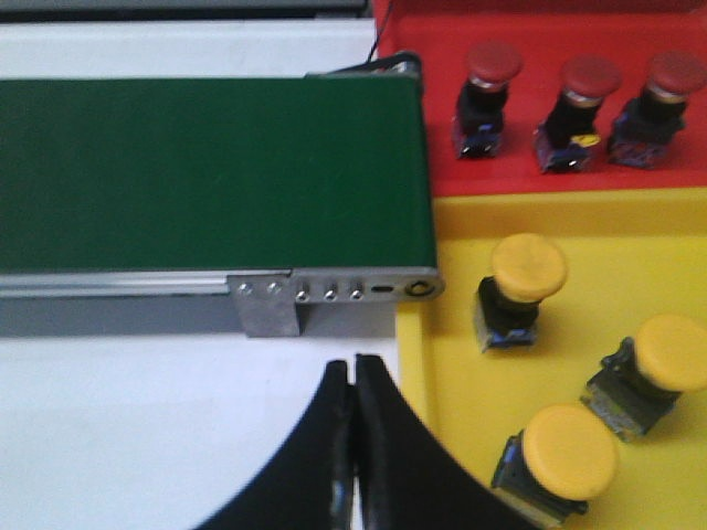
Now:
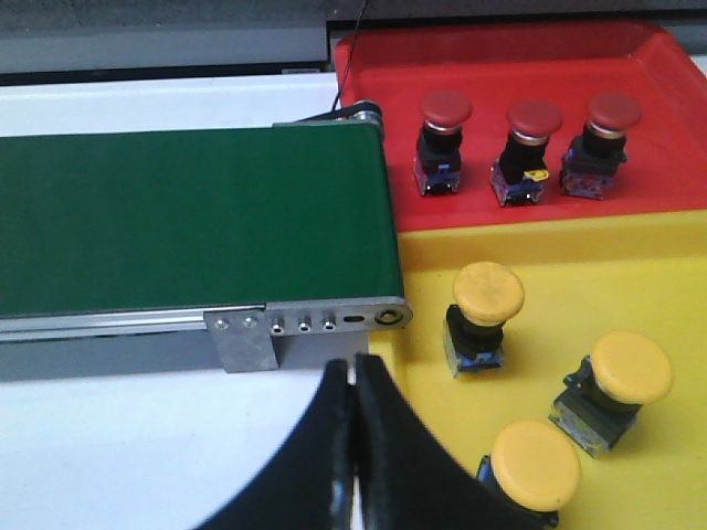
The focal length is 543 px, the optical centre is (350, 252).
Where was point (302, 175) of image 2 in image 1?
[333, 131]
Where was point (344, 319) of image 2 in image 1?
[372, 289]
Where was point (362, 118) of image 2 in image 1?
[401, 71]
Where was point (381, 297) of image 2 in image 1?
[413, 267]
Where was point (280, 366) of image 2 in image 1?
[303, 333]
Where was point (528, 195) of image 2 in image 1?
[573, 162]
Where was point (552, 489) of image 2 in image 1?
[586, 478]
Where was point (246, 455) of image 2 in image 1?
[266, 419]
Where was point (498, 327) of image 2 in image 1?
[535, 304]
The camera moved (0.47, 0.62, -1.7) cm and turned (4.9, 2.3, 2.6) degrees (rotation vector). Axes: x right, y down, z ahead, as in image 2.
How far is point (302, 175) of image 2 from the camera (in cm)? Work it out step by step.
In image 1: (333, 131)
Lens distortion: small
With the camera's turn undone = (333, 131) rotated by (-4.9, -2.3, -2.6) degrees = (307, 180)
Shift in x = 307 - 302 = 5 px, too small to triangulate
Estimated depth ≈ 35.9 cm
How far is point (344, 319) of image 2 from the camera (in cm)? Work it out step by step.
In image 1: (372, 289)
Lens distortion: small
With the camera's turn undone = (372, 289) rotated by (-4.9, -2.3, -2.6) degrees = (353, 335)
Shift in y = 335 - 319 = 16 px
Pixels from centre = 335 - 252 = 83 px
Depth = (focal length · move down - pixels from centre · move ahead) / shift = (543 · 0.62 - 83 · (-1.7)) / 16 = (336.66 - (-141.1)) / 16 = 477.76 / 16 = 29.9 cm
